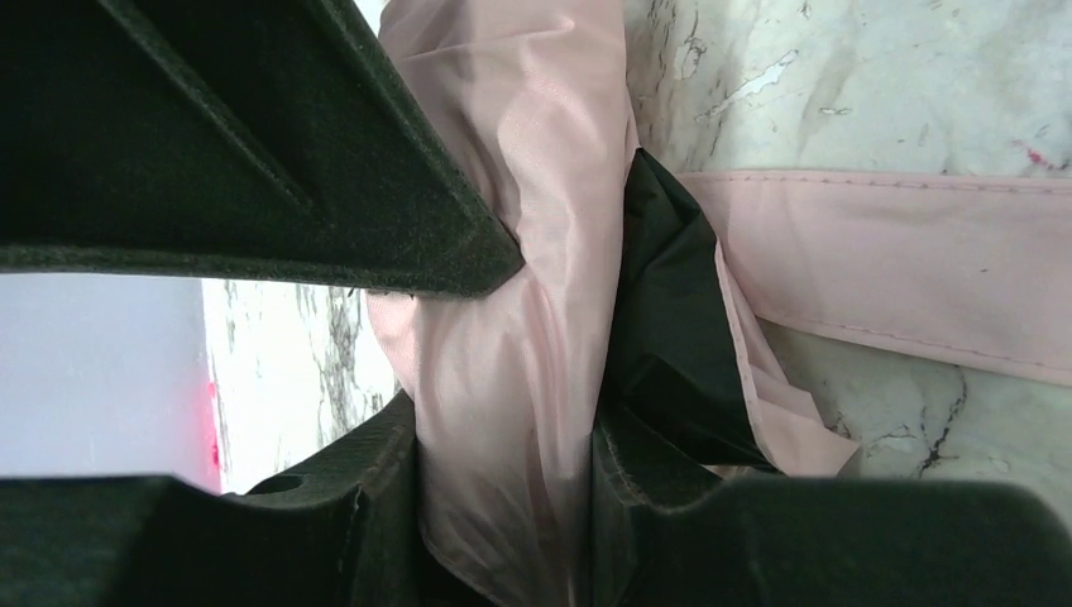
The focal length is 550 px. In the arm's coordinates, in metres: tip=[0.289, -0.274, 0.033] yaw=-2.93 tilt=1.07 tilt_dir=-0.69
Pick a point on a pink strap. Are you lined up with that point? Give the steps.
Pink strap: pixel (909, 264)
Spot straight below the gripper: (567, 367)
Gap right in the picture ≈ 0.086 m
Gap up in the picture ≈ 0.033 m
Picture right, in the arm's axes = (cos(yaw), sin(yaw)) = (cos(-2.93), sin(-2.93)) = (-0.978, -0.210)
Picture up, in the arm's axes = (-sin(yaw), cos(yaw)) = (0.210, -0.978)
Move = gap right × picture right + gap up × picture up = 0.086 × (-0.978, -0.210) + 0.033 × (0.210, -0.978) = (-0.077, -0.050) m
Target = tip + move = (0.289, -0.274) + (-0.077, -0.050) = (0.212, -0.324) m
Length of the move = √((-0.077)² + (-0.050)²) = 0.092 m
Lined up (within 0.02 m)? 0.092 ≥ 0.02, so no
